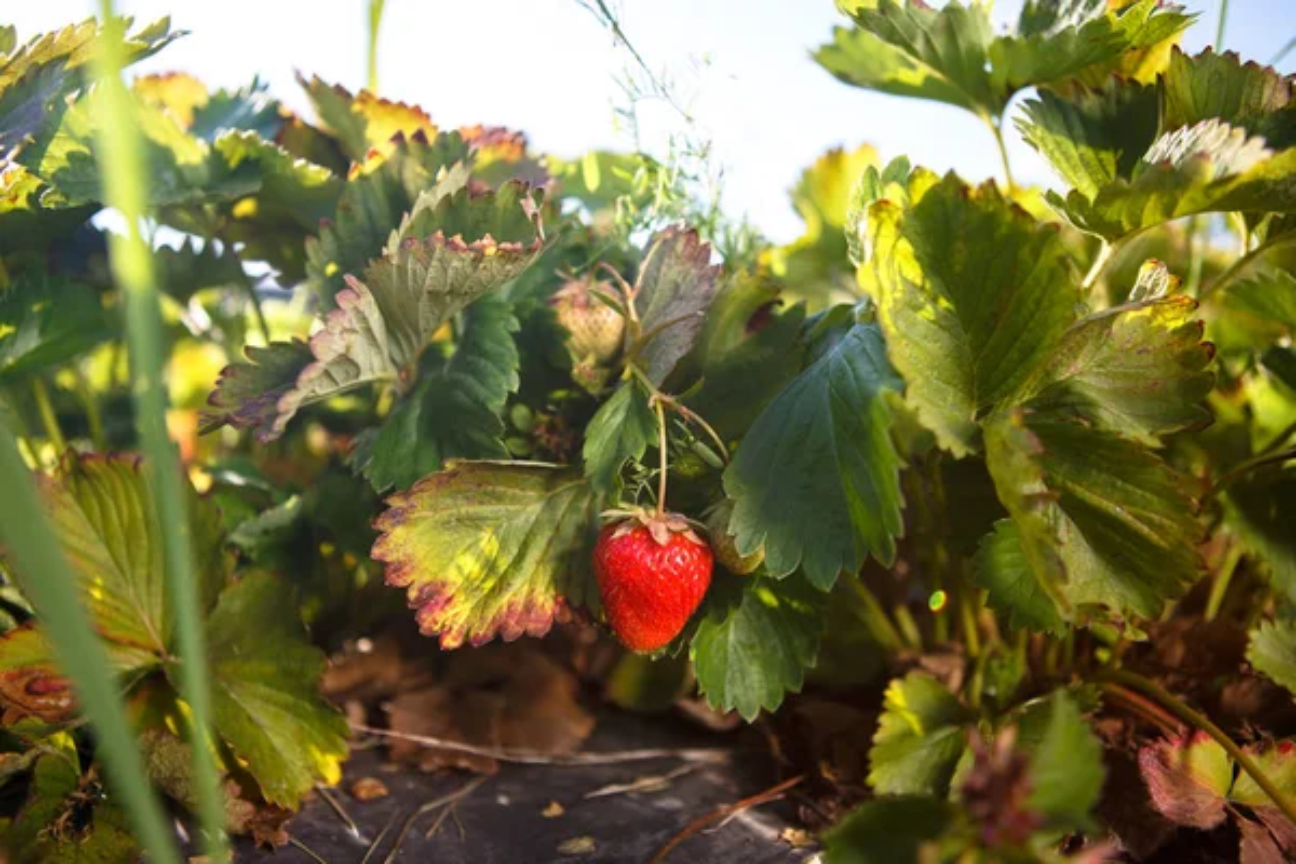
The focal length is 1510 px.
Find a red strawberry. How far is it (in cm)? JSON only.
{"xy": [651, 577], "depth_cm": 37.7}
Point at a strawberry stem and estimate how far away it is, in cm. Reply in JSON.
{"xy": [664, 454], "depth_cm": 38.4}
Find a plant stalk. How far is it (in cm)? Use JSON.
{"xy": [154, 409], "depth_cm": 26.3}
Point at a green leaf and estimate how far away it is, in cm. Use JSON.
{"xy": [368, 327], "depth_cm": 40.9}
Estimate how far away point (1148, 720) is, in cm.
43.4
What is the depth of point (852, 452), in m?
0.365
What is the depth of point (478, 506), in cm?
40.7
